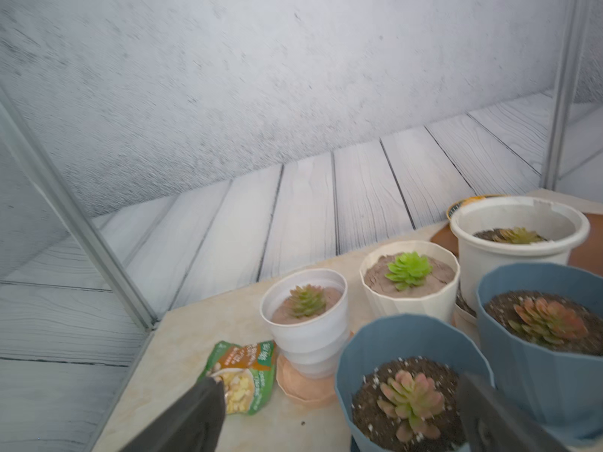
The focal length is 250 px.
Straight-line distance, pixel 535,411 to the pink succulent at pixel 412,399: 14 cm.
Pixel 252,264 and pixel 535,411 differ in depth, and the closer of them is pixel 535,411.
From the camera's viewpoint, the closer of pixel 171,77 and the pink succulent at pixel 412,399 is the pink succulent at pixel 412,399.
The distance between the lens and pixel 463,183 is 68 cm.
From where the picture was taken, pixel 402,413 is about 22 cm away.
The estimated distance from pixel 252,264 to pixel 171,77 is 40 cm.
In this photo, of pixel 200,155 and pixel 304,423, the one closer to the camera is pixel 304,423.
